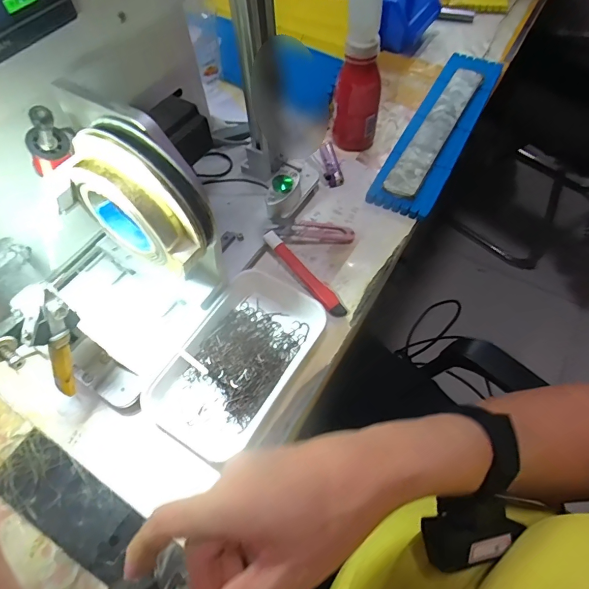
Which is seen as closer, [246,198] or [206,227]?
[206,227]

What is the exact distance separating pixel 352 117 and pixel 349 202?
106 mm

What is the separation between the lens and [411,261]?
56.94 inches

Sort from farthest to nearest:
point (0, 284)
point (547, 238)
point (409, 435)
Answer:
point (547, 238) > point (0, 284) > point (409, 435)

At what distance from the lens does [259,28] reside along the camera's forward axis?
1.206 ft

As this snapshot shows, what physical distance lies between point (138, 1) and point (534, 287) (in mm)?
1272

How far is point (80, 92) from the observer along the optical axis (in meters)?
0.285

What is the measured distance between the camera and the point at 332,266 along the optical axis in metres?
0.453

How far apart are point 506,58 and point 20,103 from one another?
628 mm

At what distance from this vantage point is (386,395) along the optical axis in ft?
2.196

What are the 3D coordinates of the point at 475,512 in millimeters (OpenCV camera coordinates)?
(124, 150, 280)

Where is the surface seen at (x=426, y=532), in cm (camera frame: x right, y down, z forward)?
(9.5, 17.1, 29.3)

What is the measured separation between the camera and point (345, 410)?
0.694m

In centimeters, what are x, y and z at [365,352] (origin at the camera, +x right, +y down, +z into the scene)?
(11.8, 9.5, 67.3)

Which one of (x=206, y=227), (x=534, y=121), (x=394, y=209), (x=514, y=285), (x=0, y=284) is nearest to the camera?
(x=206, y=227)

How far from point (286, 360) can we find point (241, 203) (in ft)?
0.665

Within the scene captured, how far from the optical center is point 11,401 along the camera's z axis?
38.4 centimetres

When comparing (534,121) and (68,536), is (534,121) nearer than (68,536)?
No

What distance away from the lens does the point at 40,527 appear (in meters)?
0.332

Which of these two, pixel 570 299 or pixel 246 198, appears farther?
pixel 570 299

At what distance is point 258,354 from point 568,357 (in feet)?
4.668

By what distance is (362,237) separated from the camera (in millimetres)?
476

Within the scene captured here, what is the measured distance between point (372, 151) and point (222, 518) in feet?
1.547
